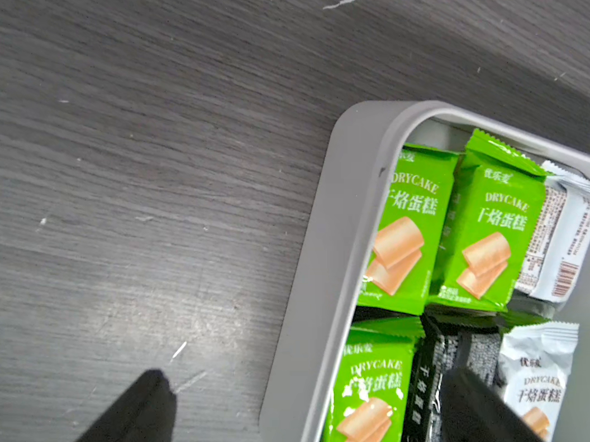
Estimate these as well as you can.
Suppose the picture is drawn on a screen starting at its top row. Which shows up first, the green cookie packet at (500, 193) or the white packet at (537, 349)?
the green cookie packet
Which way should a virtual pan shift the view, right or left, so that the white packet at (537, 349) drifts toward the centre?
right
